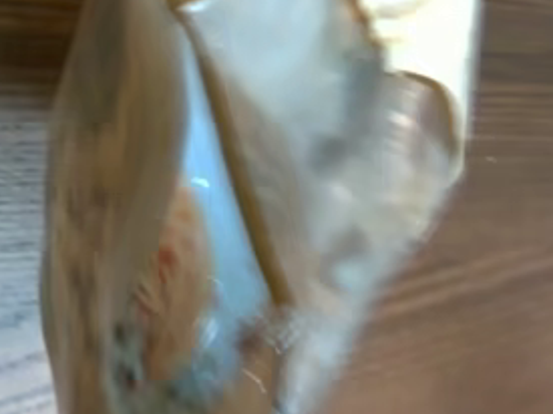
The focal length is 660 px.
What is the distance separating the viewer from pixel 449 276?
298mm

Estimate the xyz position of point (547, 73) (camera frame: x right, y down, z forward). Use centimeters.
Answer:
(10.5, -5.2, 26.5)

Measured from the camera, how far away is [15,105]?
17.8cm

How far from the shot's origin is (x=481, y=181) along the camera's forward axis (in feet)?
0.911

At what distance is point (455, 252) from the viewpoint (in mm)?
291

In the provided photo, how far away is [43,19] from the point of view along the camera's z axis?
171 mm

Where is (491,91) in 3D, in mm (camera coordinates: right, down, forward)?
(81, -44, 256)

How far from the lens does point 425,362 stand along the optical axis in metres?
0.321

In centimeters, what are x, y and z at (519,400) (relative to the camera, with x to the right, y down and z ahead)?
(13.8, 11.1, 37.9)

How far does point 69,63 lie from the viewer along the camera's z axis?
0.177 meters

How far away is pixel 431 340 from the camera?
12.39 inches

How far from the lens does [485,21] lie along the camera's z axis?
9.41 inches
